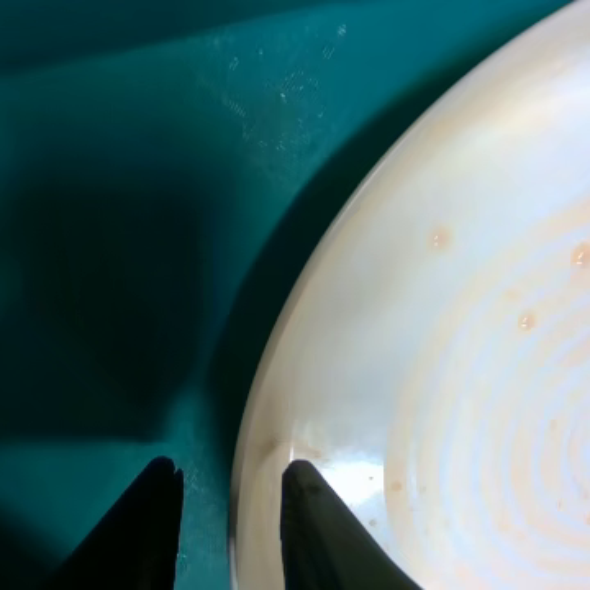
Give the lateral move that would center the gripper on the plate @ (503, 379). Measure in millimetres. Approximately 58 mm right.
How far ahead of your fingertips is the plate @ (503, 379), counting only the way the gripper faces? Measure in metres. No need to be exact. The plate @ (503, 379): 0.02 m.
